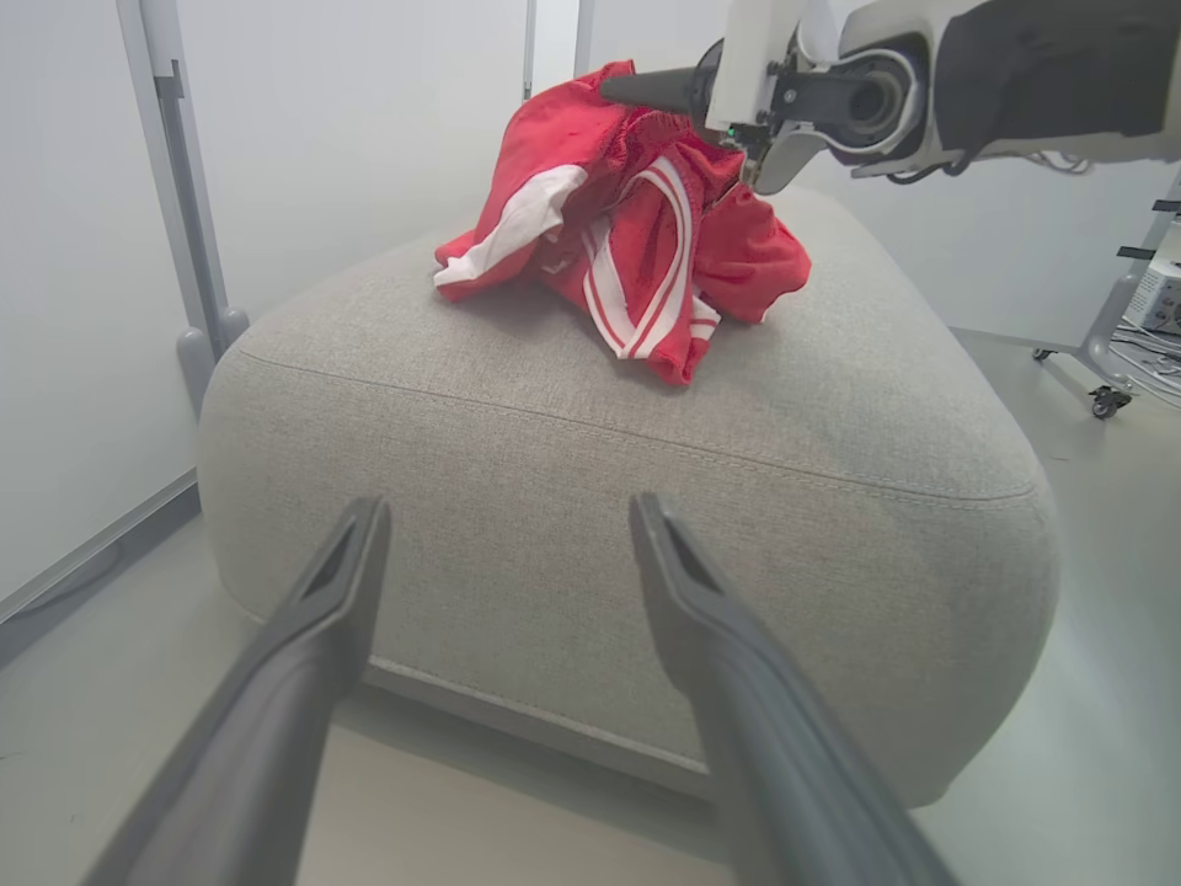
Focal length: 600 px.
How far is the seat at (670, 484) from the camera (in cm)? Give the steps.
Physical size ≈ 52.9 cm
Endpoints: (198, 453), (1055, 511)
Size in pixels = sqrt((1055 - 198)^2 + (511 - 453)^2) = 859 px
Depth = focal length * physical size / size in pixels = 600 * 52.9 / 859 = 36.9 cm
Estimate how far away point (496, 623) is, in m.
0.388
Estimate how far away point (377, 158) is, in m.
0.954
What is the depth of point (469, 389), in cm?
35.7
